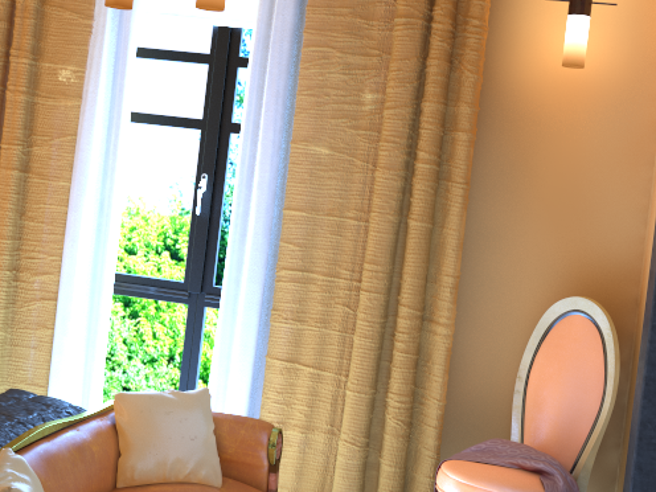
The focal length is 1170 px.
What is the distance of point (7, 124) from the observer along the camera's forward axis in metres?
4.98

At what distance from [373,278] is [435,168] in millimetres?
504

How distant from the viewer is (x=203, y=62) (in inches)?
209

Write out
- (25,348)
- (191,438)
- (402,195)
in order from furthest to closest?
(25,348), (402,195), (191,438)

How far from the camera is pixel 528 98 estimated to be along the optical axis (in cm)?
481

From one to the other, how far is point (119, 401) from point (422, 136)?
5.24ft

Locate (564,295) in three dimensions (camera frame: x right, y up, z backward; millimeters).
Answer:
(957, -199, -4816)

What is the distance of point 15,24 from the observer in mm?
4971

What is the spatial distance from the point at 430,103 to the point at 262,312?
1.12 metres

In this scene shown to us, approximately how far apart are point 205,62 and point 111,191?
2.47ft

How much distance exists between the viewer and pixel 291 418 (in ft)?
16.1

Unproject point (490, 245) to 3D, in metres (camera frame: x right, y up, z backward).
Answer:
(0.67, 0.00, -4.86)

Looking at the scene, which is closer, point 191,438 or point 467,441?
point 191,438

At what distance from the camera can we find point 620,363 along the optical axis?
4789 millimetres

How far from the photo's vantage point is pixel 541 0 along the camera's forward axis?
4788mm

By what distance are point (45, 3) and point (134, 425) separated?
2025 mm

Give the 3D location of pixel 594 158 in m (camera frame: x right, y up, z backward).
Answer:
(1.08, 0.36, -4.78)

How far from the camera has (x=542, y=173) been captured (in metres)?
4.81

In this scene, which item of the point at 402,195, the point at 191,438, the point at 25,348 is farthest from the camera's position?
the point at 25,348

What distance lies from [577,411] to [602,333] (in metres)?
0.31

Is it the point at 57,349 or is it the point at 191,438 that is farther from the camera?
the point at 57,349

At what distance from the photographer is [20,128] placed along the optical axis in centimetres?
498

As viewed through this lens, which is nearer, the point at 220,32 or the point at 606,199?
the point at 606,199
